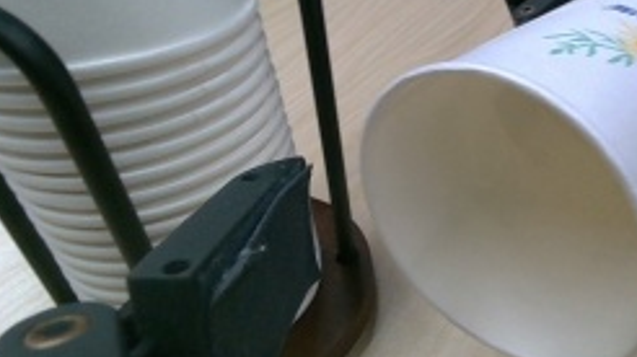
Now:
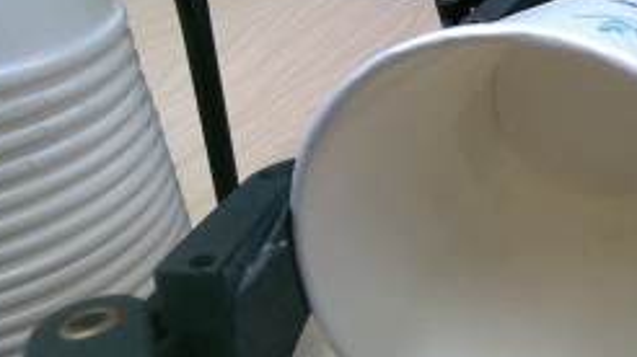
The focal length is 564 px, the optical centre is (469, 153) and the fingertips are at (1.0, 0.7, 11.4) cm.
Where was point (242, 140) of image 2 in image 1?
[339, 112]
